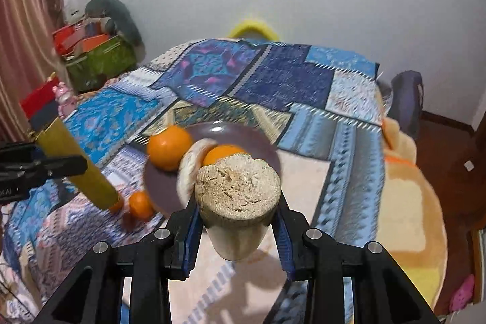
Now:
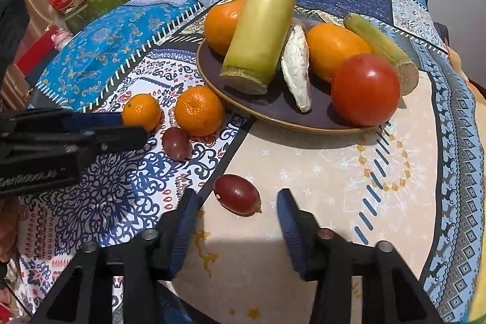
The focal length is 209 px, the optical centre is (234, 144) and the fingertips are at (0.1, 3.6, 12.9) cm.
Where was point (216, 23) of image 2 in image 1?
[152, 149]
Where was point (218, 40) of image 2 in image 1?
[154, 159]
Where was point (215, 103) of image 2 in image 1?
[146, 203]
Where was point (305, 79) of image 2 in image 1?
[188, 192]
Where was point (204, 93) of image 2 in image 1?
[142, 196]
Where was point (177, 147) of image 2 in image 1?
[128, 223]
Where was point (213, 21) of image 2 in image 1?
[151, 144]
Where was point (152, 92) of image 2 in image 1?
[119, 184]
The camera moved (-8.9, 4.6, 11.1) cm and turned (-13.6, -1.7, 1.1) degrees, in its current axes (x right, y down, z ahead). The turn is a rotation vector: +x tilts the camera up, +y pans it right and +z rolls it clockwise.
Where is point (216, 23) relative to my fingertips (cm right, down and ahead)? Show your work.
In image 1: (152, 149)
Lens distortion: too large to triangulate
Depth by eye ≈ 15.2 cm
Right of the camera ≈ -1.5 cm
Down from the camera ≈ -10.0 cm
From the fingertips = (right, down, depth) - fingertips = (-1.5, -10.0, 15.2) - (0.1, 3.6, 12.9) = (-1.6, -13.6, 2.3) cm
Would closing now pinch that exact spot? no
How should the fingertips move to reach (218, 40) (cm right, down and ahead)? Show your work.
In image 1: (154, 159)
Lens distortion: too large to triangulate
Depth by eye ≈ 16.1 cm
Right of the camera ≈ -1.4 cm
Down from the camera ≈ -8.8 cm
From the fingertips = (right, down, depth) - fingertips = (-1.4, -8.8, 16.1) - (0.1, 3.6, 12.9) = (-1.5, -12.4, 3.2) cm
Would closing now pinch that exact spot? no
